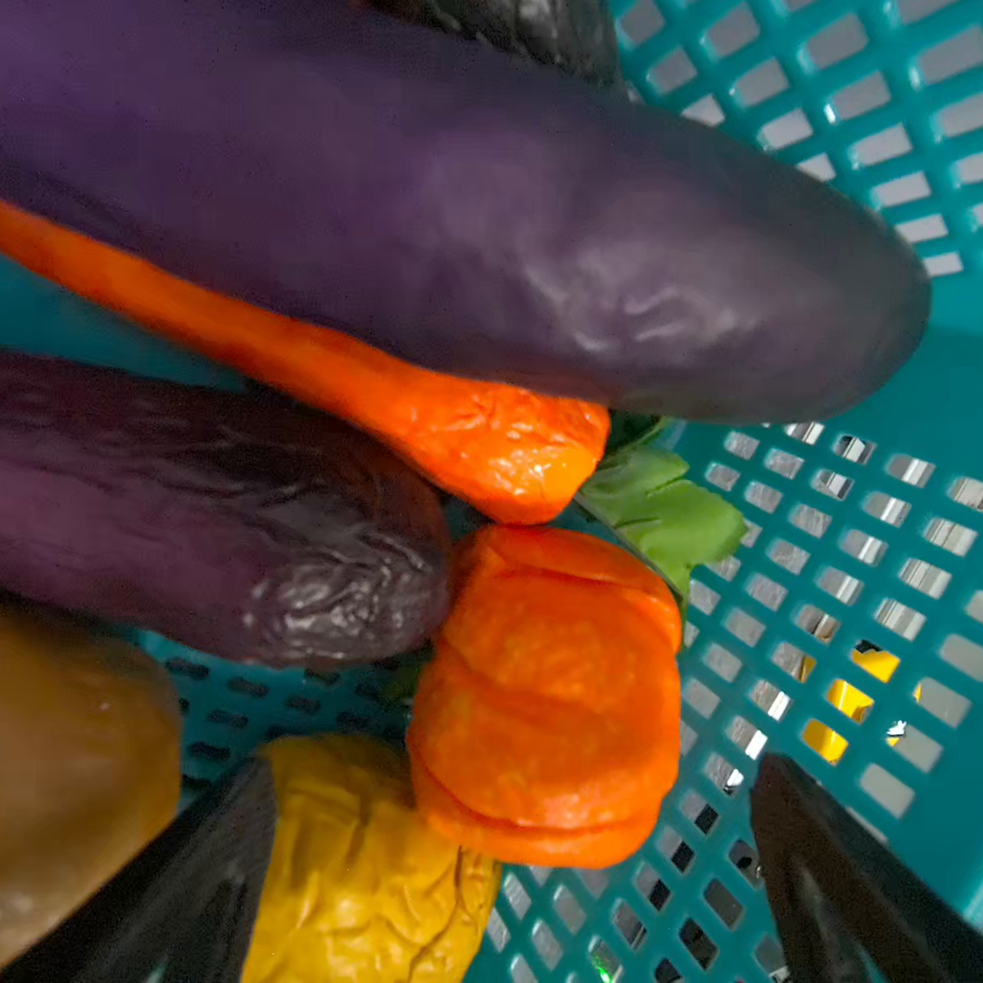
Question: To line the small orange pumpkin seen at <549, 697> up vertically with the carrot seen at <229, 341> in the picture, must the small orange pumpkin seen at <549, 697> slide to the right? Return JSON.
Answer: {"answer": "no"}

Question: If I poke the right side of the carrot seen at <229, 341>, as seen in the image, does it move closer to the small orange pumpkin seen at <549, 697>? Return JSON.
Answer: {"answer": "no"}

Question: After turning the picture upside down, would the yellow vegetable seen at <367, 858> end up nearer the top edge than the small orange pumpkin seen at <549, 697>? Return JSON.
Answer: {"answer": "yes"}

